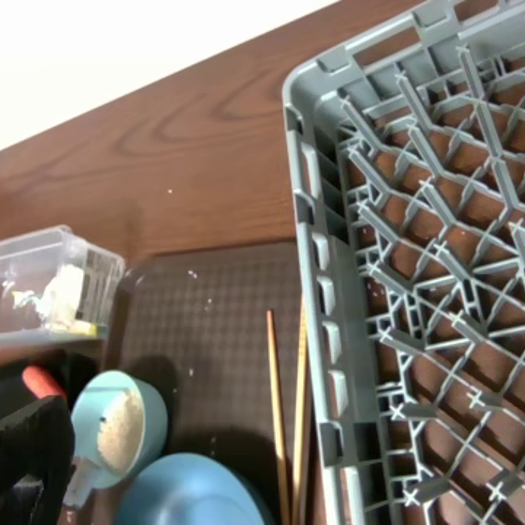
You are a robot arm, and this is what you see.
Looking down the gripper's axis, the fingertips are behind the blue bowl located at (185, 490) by 26.3 centimetres.
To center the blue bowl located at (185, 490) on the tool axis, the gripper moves 13.6 centimetres left and 33.8 centimetres down.
